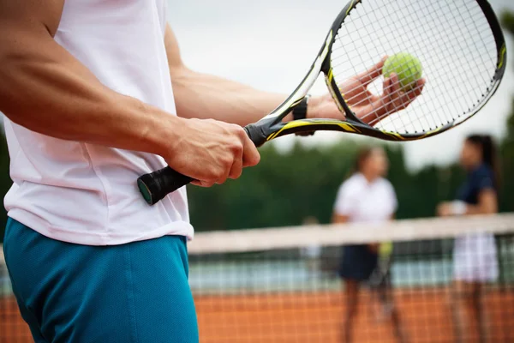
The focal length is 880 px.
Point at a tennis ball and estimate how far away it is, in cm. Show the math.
Position in the image: (403, 69)
Edge pixels: (387, 58), (418, 79)
Span in pixels = √((418 − 387)² + (79 − 58)²) = 37 px
True span ≈ 6.6 cm
Depth = focal length × true span / span in pixels = 880 × 6.6 / 37 = 157.0 cm
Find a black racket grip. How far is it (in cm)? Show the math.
Position in the image: (176, 179)
Edge pixels: (142, 193), (262, 131)
Span in pixels = √((262 − 142)² + (193 − 131)²) = 135 px
True span ≈ 18.8 cm
Depth = focal length × true span / span in pixels = 880 × 18.8 / 135 = 122.5 cm
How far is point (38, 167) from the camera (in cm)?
122.3
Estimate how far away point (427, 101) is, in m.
1.630
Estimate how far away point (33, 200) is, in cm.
122.3
